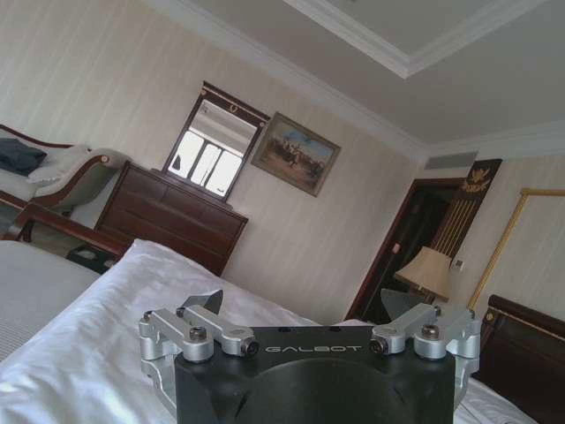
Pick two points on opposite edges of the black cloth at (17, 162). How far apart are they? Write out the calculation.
Physical size ≈ 24.1 cm
Endpoints: (14, 173), (24, 144)
Apparent size = √((24 − 14)² + (173 − 144)²) = 31 px
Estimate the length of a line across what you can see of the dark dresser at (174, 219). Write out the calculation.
Physical size ≈ 111.9 cm
Endpoints: (111, 194), (235, 244)
Apparent size = √((235 − 111)² + (244 − 194)²) = 134 px
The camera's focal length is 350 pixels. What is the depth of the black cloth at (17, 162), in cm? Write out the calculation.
Distance = focal length × physical size ÷ apparent size = 350 × 24.1 ÷ 31 = 272.1 cm
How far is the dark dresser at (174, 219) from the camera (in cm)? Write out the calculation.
Distance = focal length × physical size ÷ apparent size = 350 × 111.9 ÷ 134 = 292.3 cm
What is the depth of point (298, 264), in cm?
377.6
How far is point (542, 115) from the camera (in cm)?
247.6
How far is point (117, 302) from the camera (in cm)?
94.5
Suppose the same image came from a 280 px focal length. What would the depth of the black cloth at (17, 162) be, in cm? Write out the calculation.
Distance = focal length × physical size ÷ apparent size = 280 × 24.1 ÷ 31 = 217.7 cm
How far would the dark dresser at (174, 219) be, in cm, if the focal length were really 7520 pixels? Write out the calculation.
Distance = focal length × physical size ÷ apparent size = 7520 × 111.9 ÷ 134 = 6279.8 cm
